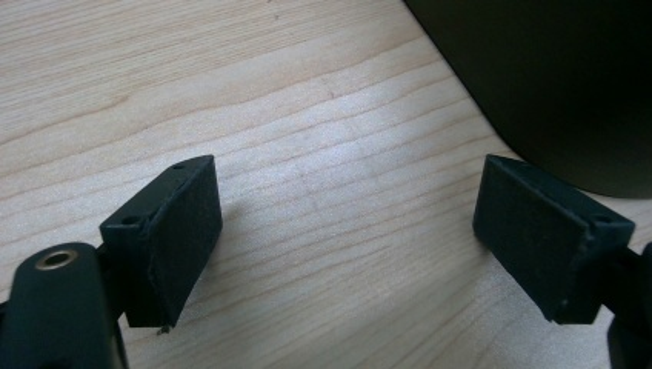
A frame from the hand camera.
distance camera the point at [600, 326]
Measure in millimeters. 89 millimeters
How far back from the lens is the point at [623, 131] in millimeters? 81 millimeters
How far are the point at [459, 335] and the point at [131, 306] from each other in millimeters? 79 millimeters
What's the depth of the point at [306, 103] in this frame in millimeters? 119 millimeters
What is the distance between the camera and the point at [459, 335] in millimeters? 89 millimeters
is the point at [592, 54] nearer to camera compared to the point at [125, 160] Yes
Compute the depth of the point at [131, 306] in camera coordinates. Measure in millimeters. 63 millimeters
